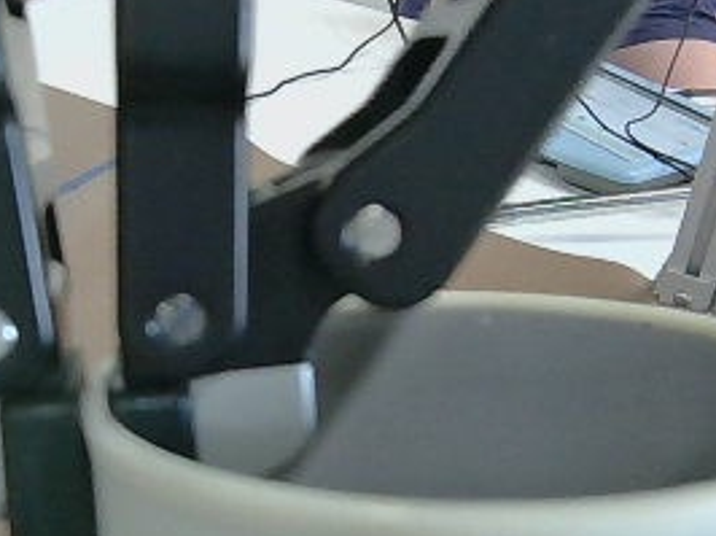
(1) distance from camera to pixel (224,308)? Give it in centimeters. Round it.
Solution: 12
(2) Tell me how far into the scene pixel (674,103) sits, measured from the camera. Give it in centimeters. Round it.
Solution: 129
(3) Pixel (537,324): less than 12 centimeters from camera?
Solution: No
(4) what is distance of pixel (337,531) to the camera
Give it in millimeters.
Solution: 97
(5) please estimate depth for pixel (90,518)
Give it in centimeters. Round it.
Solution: 12
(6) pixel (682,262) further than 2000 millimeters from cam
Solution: No
